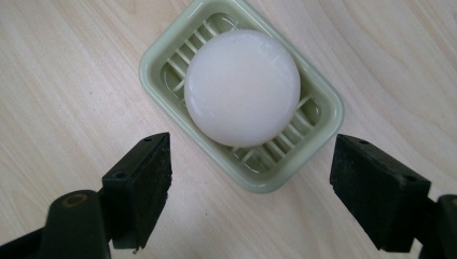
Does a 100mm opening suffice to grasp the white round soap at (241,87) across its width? Yep
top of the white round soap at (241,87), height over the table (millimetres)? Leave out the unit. 54
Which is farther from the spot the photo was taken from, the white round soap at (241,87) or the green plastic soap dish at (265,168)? green plastic soap dish
